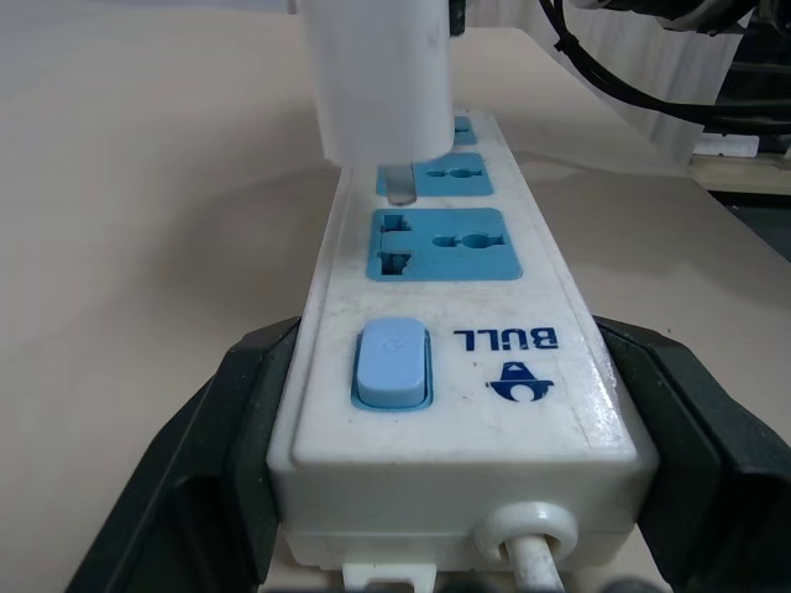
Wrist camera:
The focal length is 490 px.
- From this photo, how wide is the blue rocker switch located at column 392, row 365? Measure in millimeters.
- 12 millimeters
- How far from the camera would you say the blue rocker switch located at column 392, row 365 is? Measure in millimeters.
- 77 millimeters
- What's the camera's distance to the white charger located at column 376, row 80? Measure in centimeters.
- 7.3 centimeters
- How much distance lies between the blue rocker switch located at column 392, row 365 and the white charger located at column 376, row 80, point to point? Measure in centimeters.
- 4.4 centimeters
